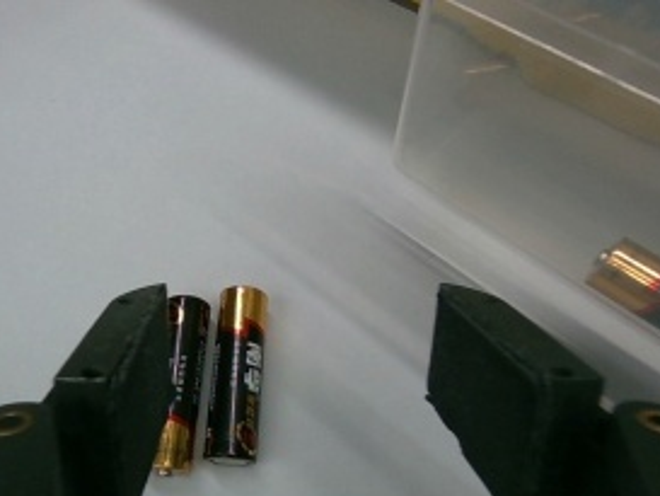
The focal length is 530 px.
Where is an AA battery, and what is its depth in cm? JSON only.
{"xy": [189, 308], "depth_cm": 15.7}
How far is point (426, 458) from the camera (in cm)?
14.2
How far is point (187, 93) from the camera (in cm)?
20.9
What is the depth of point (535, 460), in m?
0.071
